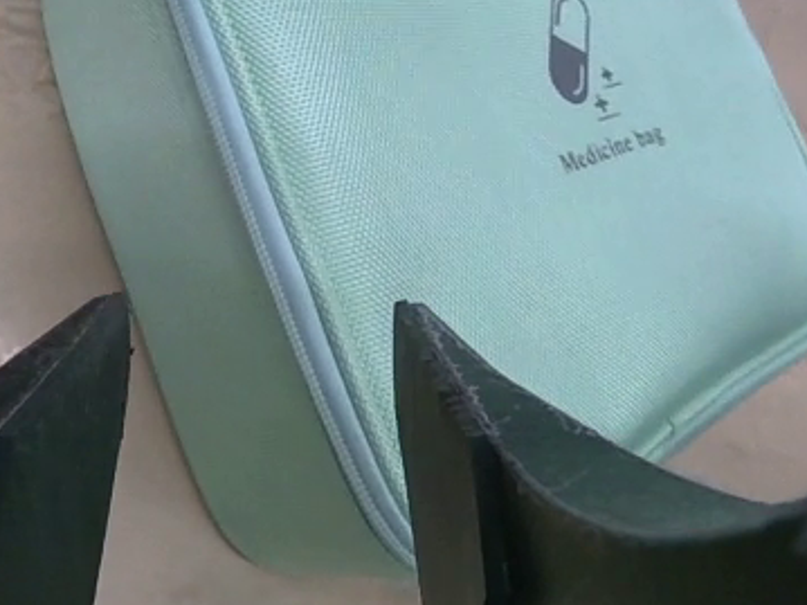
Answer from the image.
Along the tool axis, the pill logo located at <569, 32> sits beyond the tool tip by 13.3 cm.
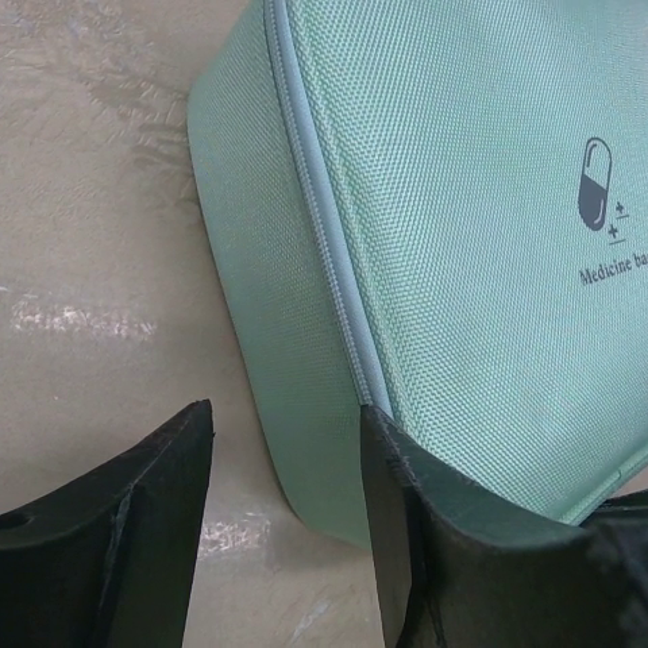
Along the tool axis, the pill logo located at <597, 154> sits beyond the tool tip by 11.4 cm.
